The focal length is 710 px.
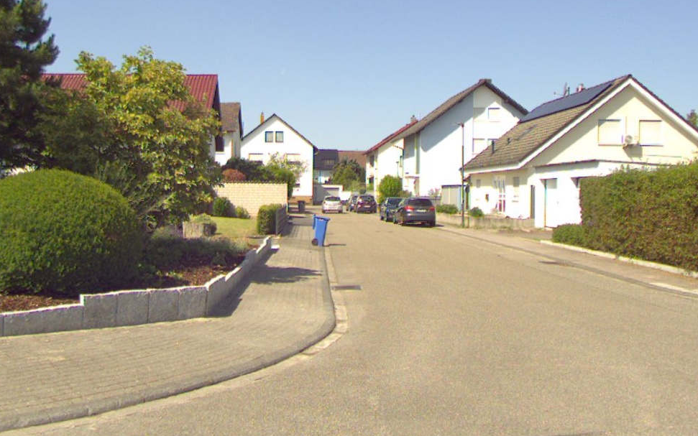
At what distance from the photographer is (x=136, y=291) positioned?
7654 mm

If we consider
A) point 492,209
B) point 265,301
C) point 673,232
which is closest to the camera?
point 265,301

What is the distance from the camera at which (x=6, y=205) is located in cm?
776

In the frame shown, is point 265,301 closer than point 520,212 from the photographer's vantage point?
Yes

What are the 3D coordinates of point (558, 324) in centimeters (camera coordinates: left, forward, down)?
(-244, 899, 121)

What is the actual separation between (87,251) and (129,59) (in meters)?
4.68

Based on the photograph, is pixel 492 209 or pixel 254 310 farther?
pixel 492 209

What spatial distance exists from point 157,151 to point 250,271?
3.12 metres

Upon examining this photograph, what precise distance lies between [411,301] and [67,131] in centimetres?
601

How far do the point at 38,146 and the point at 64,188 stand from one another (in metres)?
5.25

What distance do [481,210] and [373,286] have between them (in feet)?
103

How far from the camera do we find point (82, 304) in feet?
23.4

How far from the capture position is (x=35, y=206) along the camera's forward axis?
781cm

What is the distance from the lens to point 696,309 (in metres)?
10.8

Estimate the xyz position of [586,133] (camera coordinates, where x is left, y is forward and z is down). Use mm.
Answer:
(-12147, 39157, -4332)

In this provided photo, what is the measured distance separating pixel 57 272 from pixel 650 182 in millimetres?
13269

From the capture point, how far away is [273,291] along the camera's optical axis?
10744mm

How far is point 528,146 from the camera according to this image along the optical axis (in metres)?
38.5

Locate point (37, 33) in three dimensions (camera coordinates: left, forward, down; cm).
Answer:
(596, 1270, -339)

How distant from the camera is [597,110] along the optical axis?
3915 cm

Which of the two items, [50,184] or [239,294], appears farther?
[239,294]

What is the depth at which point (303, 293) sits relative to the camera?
35.8ft

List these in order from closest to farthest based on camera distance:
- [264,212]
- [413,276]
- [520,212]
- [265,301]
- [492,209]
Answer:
[265,301], [413,276], [264,212], [520,212], [492,209]
